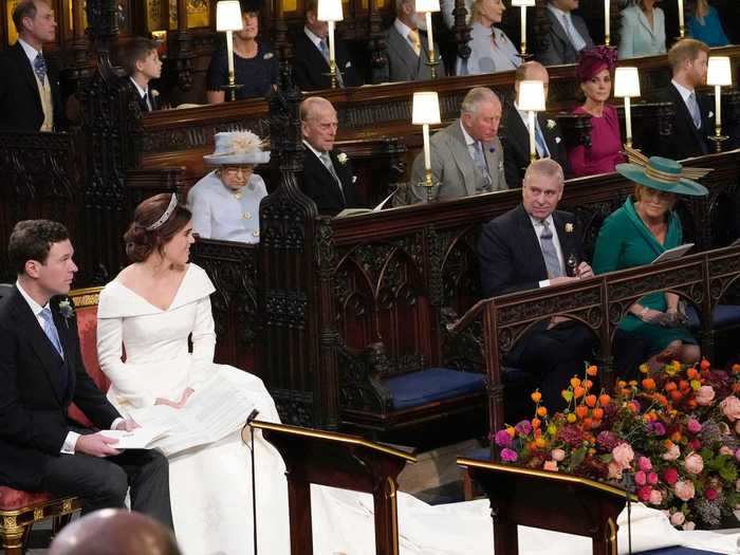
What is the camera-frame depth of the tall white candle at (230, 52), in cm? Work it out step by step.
Edge pixels: (228, 30), (231, 79)
True span across the line of sight ≈ 30.3 cm
Span in the image = √((231 − 228)² + (79 − 30)²) = 49 px
Focal length ≈ 2900 px
Distance = focal length × true span ÷ span in the image = 2900 × 30.3 ÷ 49 = 1793.3 cm
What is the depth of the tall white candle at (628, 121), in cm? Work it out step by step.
Edge pixels: (627, 96), (629, 146)
True span across the line of sight ≈ 30.4 cm
Span in the image = √((629 − 627)² + (146 − 96)²) = 50 px
Distance = focal length × true span ÷ span in the image = 2900 × 30.4 ÷ 50 = 1763.2 cm
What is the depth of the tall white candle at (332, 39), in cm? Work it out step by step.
Edge pixels: (331, 20), (331, 61)
True span across the line of sight ≈ 26.8 cm
Span in the image = 61 − 20 = 41 px
Distance = focal length × true span ÷ span in the image = 2900 × 26.8 ÷ 41 = 1895.6 cm
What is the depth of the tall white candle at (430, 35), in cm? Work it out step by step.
Edge pixels: (428, 11), (431, 58)
True span across the line of sight ≈ 33.3 cm
Span in the image = √((431 − 428)² + (58 − 11)²) = 47 px
Distance = focal length × true span ÷ span in the image = 2900 × 33.3 ÷ 47 = 2054.7 cm
